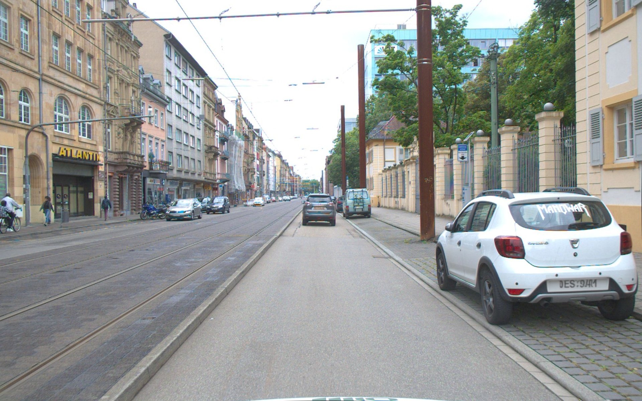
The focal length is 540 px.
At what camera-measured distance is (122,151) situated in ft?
150

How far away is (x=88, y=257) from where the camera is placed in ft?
43.6

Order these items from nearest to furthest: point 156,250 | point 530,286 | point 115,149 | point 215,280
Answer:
1. point 530,286
2. point 215,280
3. point 156,250
4. point 115,149

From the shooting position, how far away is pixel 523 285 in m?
6.20

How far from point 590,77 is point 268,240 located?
10474 mm

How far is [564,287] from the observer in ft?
19.2

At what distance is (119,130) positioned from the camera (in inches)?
1740

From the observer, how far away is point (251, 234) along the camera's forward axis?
20.6 metres

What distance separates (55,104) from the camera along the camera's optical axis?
34192 mm

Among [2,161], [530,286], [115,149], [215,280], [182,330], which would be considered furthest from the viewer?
[115,149]

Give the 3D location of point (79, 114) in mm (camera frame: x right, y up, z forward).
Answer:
(-17096, 5479, 37346)

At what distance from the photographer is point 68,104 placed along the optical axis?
36.0 m

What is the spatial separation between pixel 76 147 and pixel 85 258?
26529 millimetres

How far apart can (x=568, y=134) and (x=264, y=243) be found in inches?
391

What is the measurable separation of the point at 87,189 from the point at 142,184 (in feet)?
33.7

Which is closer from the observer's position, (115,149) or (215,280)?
(215,280)

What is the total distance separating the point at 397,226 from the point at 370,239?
6165 millimetres

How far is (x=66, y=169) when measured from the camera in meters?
36.0

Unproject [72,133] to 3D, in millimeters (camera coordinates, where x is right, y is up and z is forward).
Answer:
(-17165, 4090, 36506)

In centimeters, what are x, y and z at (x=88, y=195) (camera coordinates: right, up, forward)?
(-1776, 11, 4038)

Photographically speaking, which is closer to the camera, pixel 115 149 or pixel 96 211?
pixel 96 211

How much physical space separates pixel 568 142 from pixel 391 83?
92.5 feet

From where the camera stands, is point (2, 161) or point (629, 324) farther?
point (2, 161)
